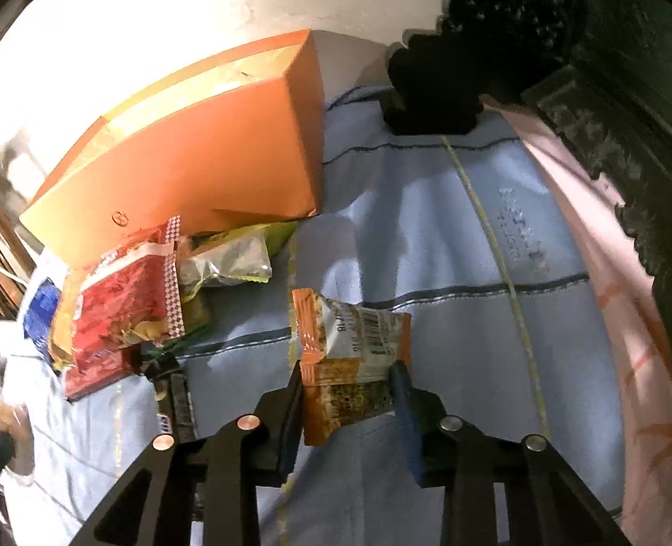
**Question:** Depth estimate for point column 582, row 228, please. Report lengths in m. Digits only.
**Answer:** 0.183

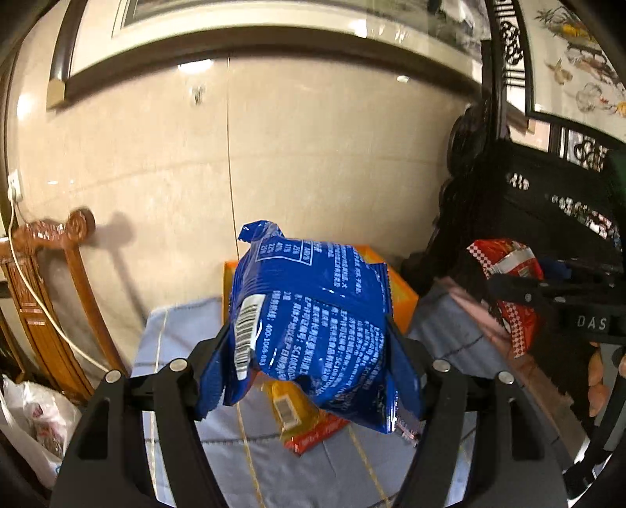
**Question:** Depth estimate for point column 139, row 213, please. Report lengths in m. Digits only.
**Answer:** 0.402

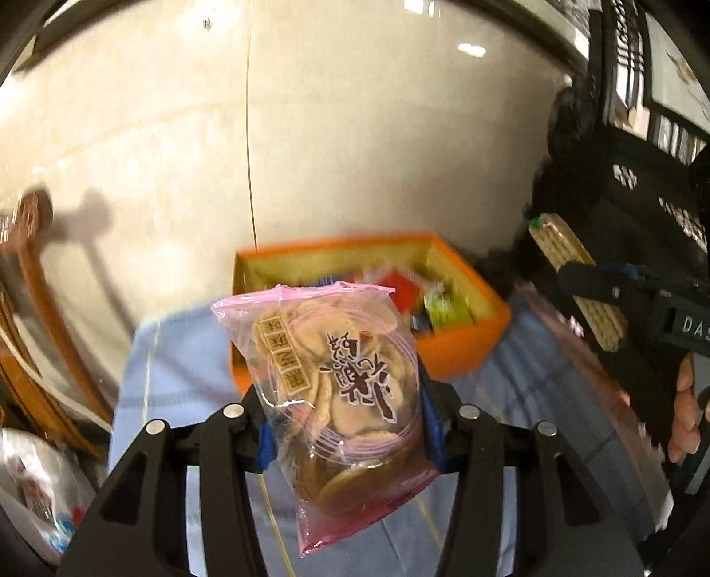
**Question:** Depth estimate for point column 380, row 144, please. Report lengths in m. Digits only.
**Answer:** 0.352

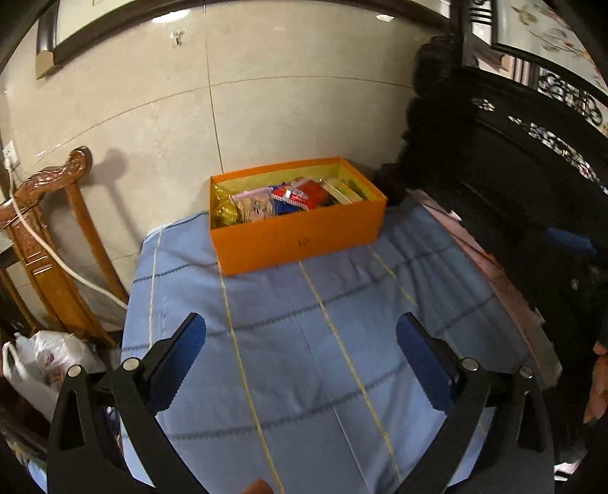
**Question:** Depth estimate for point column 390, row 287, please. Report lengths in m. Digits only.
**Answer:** 0.418

